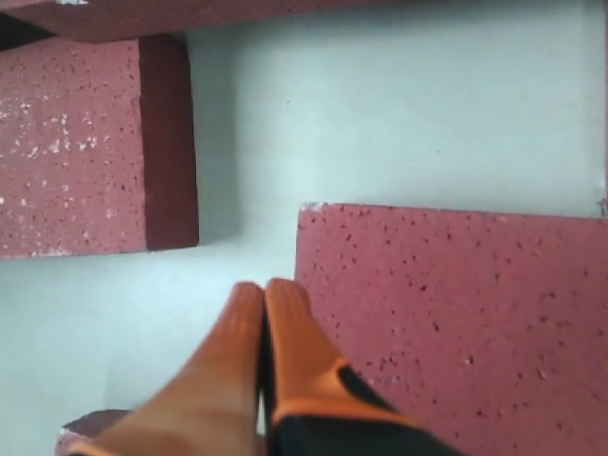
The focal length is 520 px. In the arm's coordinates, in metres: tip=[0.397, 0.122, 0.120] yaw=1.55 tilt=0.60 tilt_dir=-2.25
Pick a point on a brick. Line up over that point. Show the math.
Brick: pixel (468, 314)
Spot straight below the gripper: (374, 265)
Offset right in the image ≈ 0.033 m
Offset up in the image ≈ -0.014 m
Image right, in the arm's axes = (cos(yaw), sin(yaw)) = (cos(1.55), sin(1.55)) = (0.021, 1.000)
Image up, in the arm's axes = (-sin(yaw), cos(yaw)) = (-1.000, 0.021)
Move = offset right × image right + offset up × image up = 0.033 × (0.021, 1.000) + (-0.014) × (-1.000, 0.021) = (0.015, 0.033) m
New position = tip + move = (0.397, 0.122) + (0.015, 0.033) = (0.412, 0.155) m
Distance to move = √(0.015² + 0.033²) = 0.036 m
Lined up before the move (within 0.02 m)? 0.036 ≥ 0.02, so no
